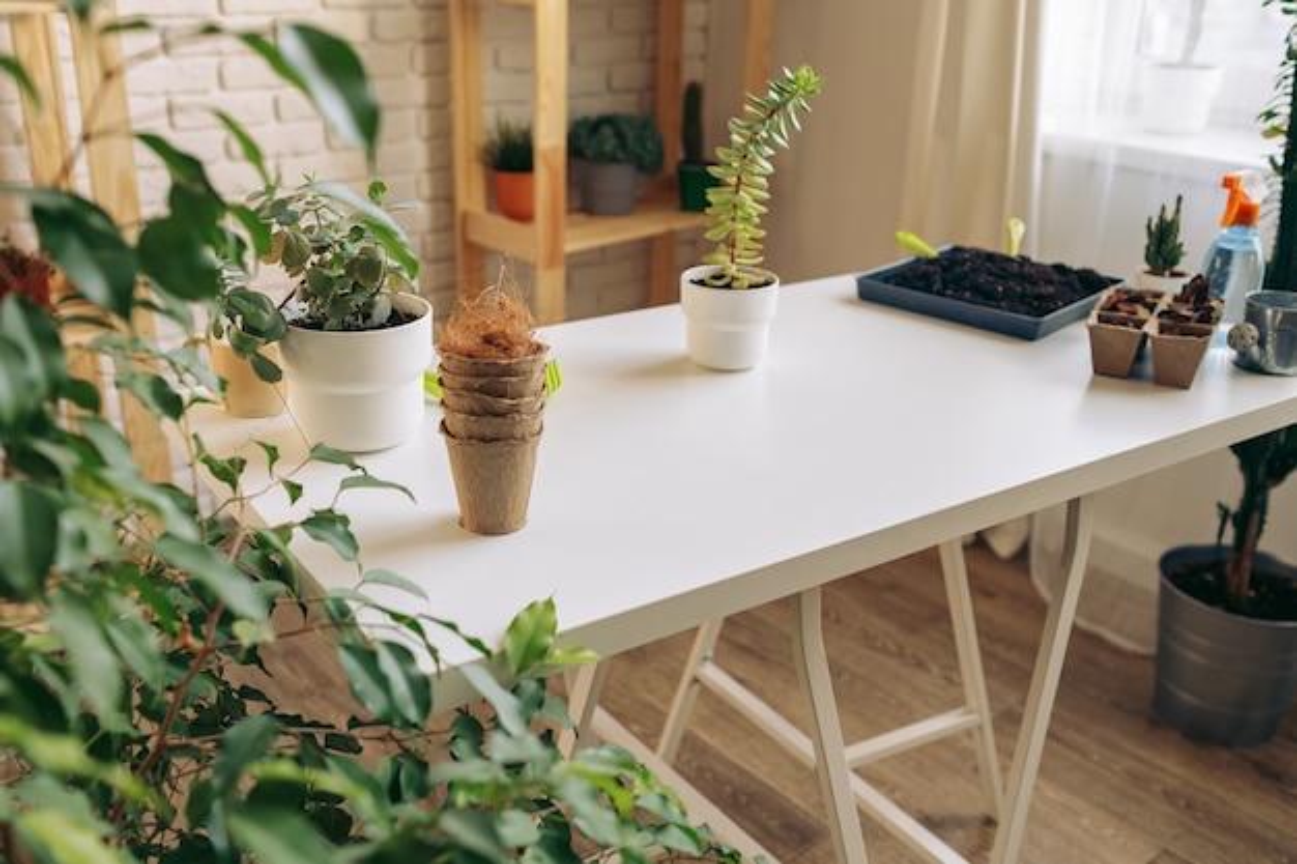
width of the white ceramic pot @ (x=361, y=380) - 15 cm
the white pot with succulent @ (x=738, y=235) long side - 33 cm
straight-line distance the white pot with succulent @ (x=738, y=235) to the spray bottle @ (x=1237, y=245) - 66 cm
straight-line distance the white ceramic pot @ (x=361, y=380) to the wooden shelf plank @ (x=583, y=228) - 159 cm
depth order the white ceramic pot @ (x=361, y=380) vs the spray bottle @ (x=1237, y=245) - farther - the spray bottle
